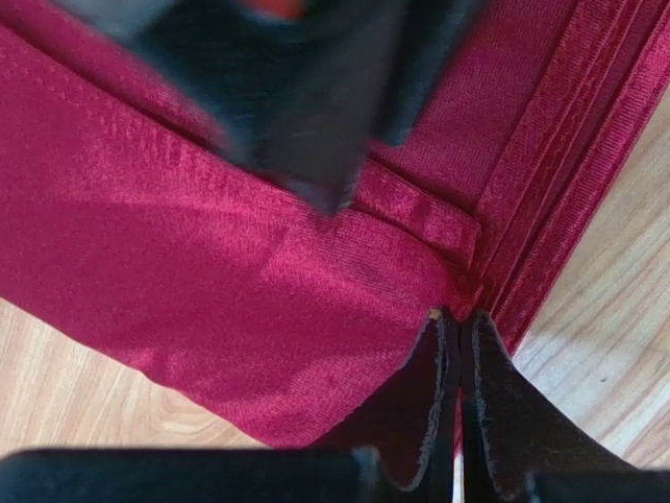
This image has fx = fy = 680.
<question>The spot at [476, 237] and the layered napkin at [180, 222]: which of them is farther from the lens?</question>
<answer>layered napkin at [180, 222]</answer>
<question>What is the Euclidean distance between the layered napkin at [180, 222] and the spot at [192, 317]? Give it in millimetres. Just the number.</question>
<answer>25</answer>
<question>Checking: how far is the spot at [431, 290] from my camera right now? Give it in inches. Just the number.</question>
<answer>6.0</answer>
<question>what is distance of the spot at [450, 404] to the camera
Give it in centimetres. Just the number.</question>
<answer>9.4</answer>
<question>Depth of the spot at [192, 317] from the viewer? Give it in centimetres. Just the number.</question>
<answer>18.7</answer>
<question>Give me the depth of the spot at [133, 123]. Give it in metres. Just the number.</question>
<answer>0.177</answer>
